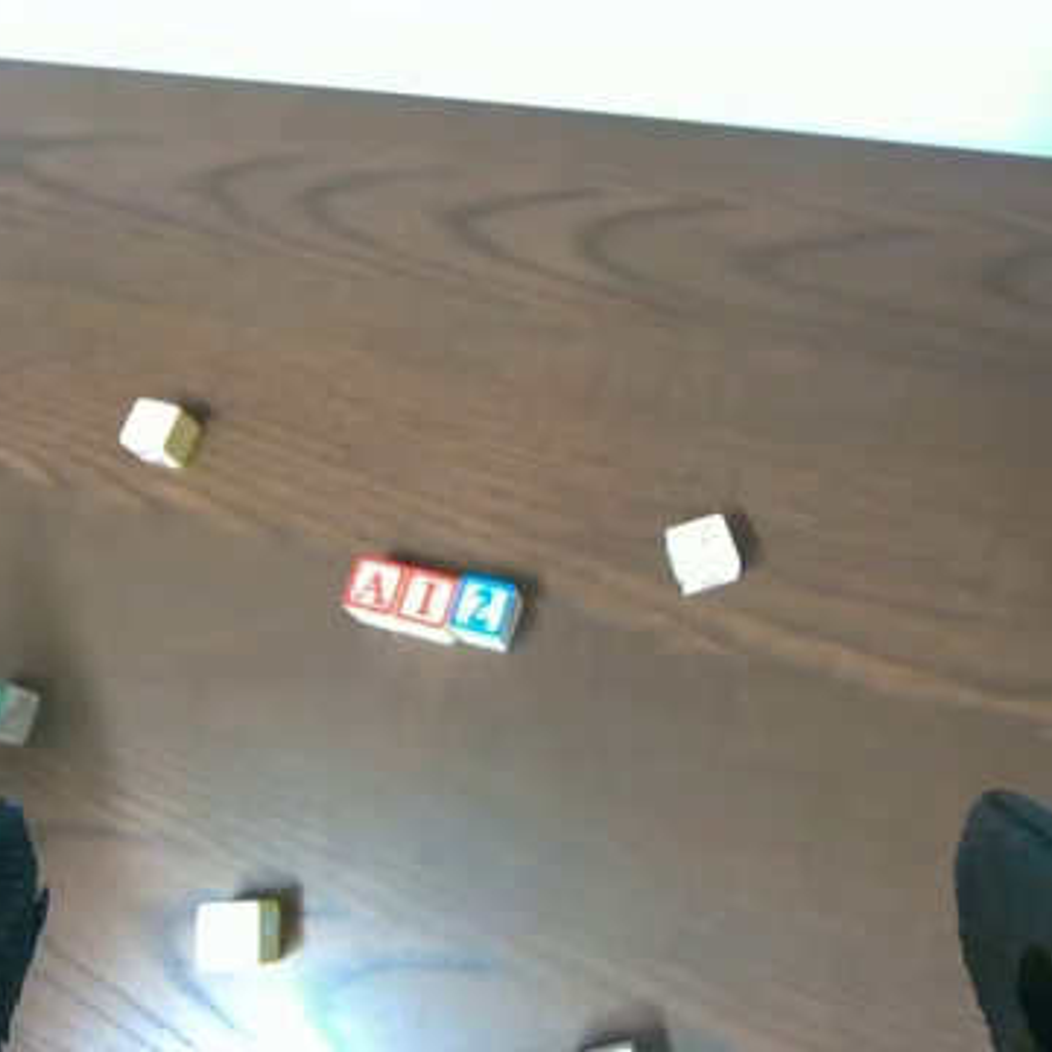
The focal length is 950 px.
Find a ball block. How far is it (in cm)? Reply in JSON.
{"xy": [235, 924], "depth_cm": 46.6}
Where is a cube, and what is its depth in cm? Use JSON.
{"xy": [162, 433], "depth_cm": 58.4}
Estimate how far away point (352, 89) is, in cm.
70.6
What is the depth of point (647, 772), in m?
0.483
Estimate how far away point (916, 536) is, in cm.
50.1
